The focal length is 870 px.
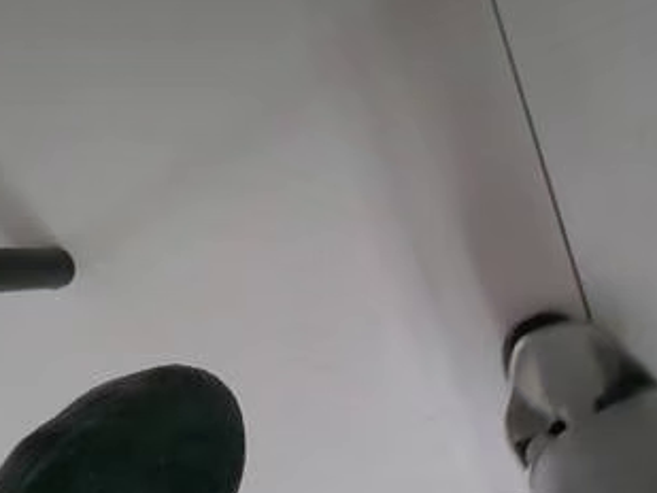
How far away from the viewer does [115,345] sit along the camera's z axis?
65.7 centimetres

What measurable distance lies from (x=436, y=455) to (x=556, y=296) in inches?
5.69

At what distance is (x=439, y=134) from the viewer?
1.991ft

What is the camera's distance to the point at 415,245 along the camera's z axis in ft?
2.016

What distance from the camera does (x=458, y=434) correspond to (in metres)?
0.613

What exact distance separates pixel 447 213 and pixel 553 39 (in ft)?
0.446

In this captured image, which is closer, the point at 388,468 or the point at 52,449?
the point at 52,449

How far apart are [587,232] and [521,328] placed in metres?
0.081

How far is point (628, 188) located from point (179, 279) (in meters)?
0.325

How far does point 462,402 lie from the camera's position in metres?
0.612

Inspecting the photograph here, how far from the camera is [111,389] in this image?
89 millimetres

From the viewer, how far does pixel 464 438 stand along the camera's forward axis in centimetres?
61.2

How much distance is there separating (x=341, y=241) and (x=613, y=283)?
0.194 m

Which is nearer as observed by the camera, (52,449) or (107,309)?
(52,449)

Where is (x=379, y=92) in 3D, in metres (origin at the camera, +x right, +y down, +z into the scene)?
(0.037, -0.105, 0.615)

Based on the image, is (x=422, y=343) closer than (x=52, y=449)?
No

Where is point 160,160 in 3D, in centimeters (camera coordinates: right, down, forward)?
(-11.7, -6.0, 64.6)

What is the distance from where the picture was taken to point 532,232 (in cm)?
59.6

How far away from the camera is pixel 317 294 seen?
0.630 m

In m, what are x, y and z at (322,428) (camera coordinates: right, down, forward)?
(-0.004, 0.134, 0.633)

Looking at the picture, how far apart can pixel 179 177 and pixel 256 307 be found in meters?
0.107
